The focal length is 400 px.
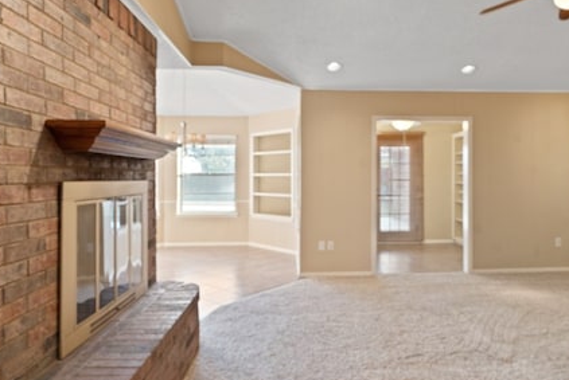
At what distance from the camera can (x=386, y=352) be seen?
279cm

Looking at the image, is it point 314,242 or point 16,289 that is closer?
point 16,289

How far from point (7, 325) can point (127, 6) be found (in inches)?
76.8

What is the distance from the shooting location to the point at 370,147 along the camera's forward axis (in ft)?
16.3

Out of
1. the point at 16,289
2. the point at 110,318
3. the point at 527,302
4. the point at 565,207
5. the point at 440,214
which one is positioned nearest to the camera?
the point at 16,289

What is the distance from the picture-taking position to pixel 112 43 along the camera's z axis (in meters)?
2.46

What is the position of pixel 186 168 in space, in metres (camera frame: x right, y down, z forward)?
(-1.75, -0.39, 7.48)

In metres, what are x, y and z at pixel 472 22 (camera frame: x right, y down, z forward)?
(1.81, -1.61, 3.65)

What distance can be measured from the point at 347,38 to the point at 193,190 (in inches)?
177

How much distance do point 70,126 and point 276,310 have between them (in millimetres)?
2531

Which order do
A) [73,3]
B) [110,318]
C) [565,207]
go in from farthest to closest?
[565,207] > [110,318] > [73,3]

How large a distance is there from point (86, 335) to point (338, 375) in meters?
1.46

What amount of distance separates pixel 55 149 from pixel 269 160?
5363mm

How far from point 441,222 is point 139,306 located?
6.05 metres

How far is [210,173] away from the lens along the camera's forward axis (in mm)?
7500

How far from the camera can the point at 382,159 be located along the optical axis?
7.17 metres

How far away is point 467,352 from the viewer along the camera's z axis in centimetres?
274

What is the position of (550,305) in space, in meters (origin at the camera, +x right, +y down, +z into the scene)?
(2.61, 1.13, 3.63)

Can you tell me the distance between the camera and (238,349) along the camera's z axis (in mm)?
2924

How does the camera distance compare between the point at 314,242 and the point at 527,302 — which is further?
the point at 314,242

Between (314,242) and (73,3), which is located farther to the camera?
(314,242)

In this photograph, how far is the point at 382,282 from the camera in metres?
4.61

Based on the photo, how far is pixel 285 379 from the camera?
248 centimetres
